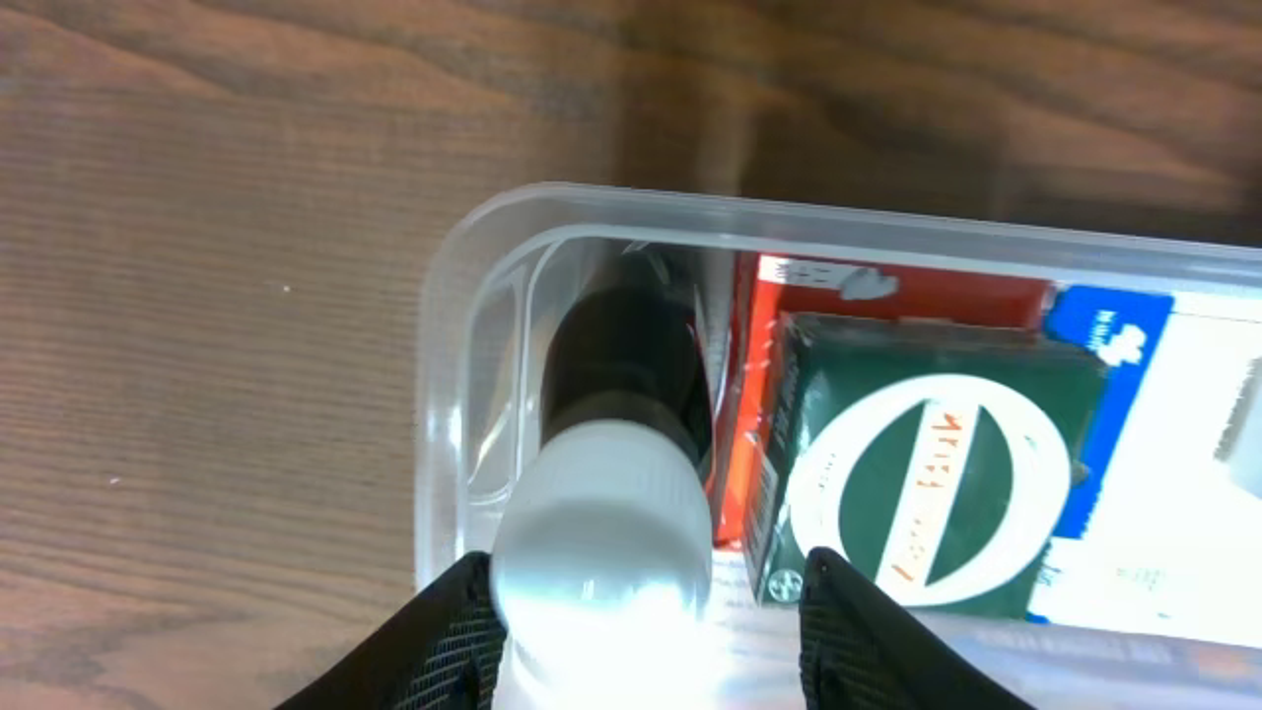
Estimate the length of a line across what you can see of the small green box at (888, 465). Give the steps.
Real size ≈ 6.3 cm
Endpoints: (767, 455), (1072, 481)
Size in the image = √((1072 − 767)² + (481 − 455)²) = 306 px
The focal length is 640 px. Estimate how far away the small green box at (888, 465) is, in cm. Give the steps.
Depth = focal length × real size / size in the image = 640 × 6.3 / 306 = 13.2 cm
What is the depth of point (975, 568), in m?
0.141
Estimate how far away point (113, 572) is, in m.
0.235
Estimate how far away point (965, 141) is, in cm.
17.3
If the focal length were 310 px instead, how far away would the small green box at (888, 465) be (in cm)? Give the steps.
Depth = focal length × real size / size in the image = 310 × 6.3 / 306 = 6.4 cm
